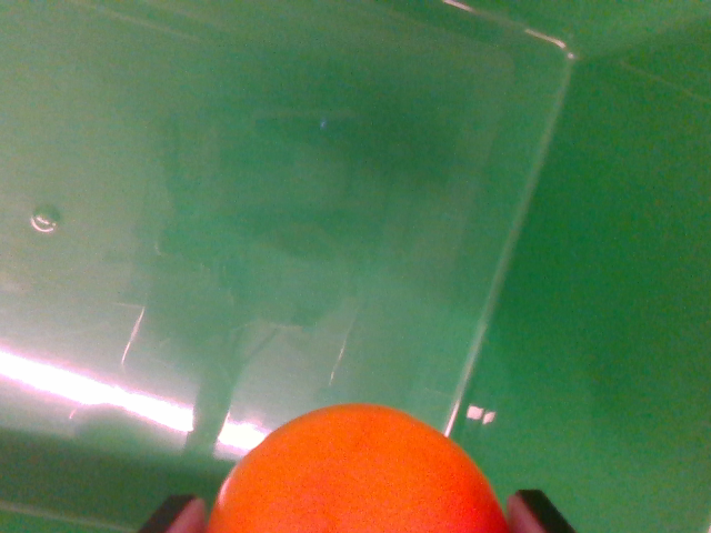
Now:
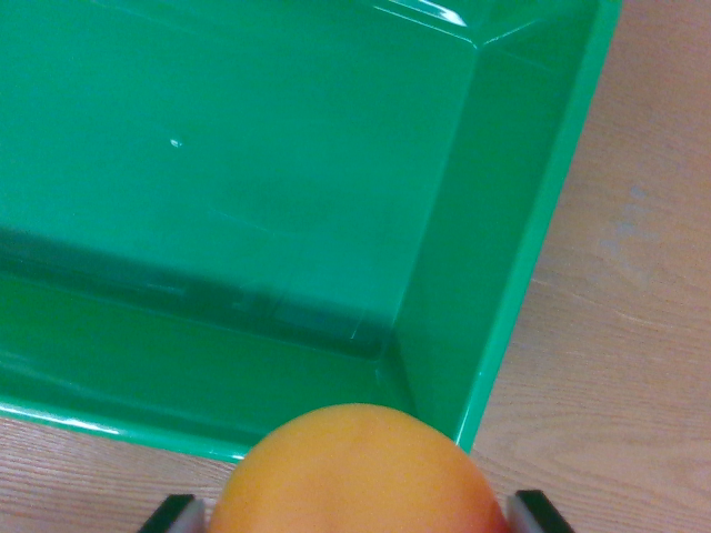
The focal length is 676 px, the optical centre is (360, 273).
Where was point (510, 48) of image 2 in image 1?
[651, 58]
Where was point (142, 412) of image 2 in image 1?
out of view
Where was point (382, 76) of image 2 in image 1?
[409, 103]
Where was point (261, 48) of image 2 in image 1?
[195, 55]
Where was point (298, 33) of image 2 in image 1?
[260, 29]
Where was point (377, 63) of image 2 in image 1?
[399, 82]
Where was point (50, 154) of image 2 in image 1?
out of view
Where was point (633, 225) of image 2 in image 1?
out of view
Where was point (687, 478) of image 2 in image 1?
out of view
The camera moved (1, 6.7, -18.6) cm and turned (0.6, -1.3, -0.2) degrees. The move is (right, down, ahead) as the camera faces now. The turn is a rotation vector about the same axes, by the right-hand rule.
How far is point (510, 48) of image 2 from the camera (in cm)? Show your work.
Match in image 1: (651, 58)
Lens distortion: small
With the camera's turn undone = (651, 58) rotated by (-0.6, 1.3, 0.2) degrees = (669, 65)
Shift in x = 669 - 510 = 159 px
Pixels from centre = 669 - 360 = 309 px
Depth = (focal length × move right - pixels from centre × move ahead) / shift = (676 × 1 - 309 × (-18.6)) / 159 = (676 - (-5747.4)) / 159 = 6423.4 / 159 = 40.4 cm
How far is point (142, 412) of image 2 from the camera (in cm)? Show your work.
Match in image 1: out of view, so can't triangulate
Estimated depth ≈ 35.6 cm
